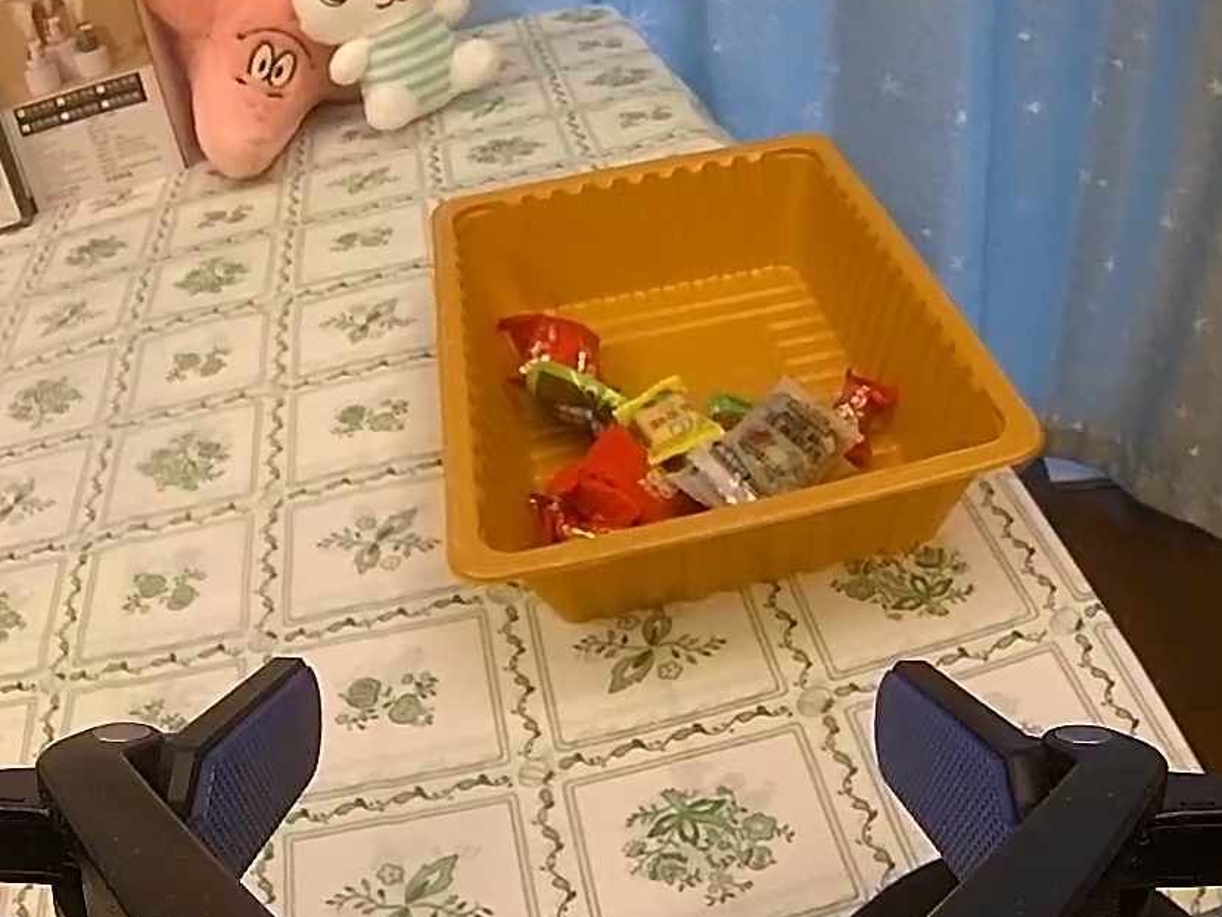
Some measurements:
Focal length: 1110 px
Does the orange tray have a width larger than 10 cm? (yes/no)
Yes
